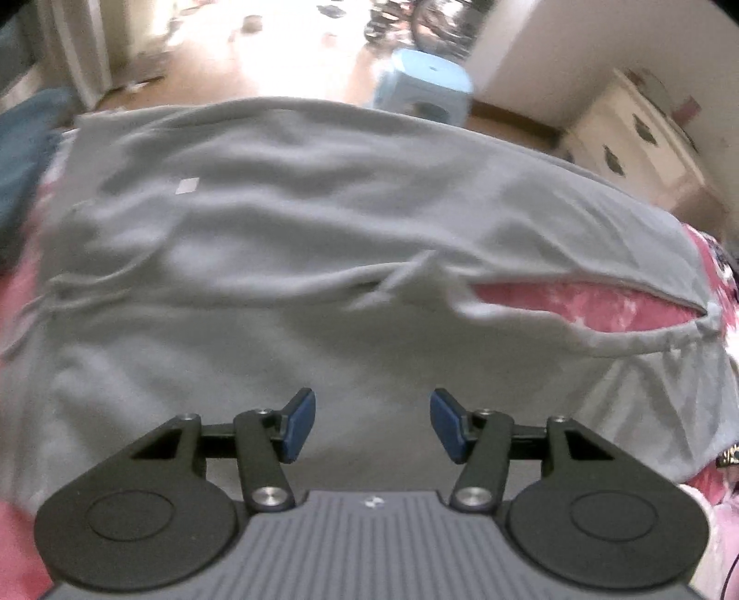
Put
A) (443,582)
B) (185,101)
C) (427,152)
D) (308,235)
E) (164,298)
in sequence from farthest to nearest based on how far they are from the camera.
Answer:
(185,101)
(427,152)
(308,235)
(164,298)
(443,582)

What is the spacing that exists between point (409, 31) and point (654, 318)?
5.222 feet

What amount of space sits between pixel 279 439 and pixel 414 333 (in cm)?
13.6

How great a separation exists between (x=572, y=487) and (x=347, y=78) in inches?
57.05

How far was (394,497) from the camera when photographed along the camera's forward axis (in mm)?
60

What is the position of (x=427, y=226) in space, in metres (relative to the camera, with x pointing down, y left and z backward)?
(-0.068, -0.044, -0.256)

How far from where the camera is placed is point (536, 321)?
22.7cm

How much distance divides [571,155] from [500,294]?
49.87 inches

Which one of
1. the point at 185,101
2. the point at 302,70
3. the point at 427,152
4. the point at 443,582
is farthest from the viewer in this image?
the point at 302,70

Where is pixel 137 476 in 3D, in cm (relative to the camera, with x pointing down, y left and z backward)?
(3.5, 5.0, -5.7)

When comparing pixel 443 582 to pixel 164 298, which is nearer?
pixel 443 582

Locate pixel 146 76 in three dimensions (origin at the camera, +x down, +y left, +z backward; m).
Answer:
(-0.943, 0.879, -0.905)

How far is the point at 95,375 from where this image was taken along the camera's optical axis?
0.16 metres

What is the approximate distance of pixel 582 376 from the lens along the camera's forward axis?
0.820 feet

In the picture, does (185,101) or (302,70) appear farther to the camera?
(302,70)

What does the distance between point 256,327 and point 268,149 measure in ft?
0.48

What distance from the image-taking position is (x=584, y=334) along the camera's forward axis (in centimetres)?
24.7

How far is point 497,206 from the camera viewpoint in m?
0.28

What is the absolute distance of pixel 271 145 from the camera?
24.9 centimetres

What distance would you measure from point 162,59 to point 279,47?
520 mm

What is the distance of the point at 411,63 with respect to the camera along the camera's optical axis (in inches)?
32.42

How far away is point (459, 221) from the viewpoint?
0.870ft

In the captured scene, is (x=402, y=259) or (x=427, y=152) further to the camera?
(x=427, y=152)
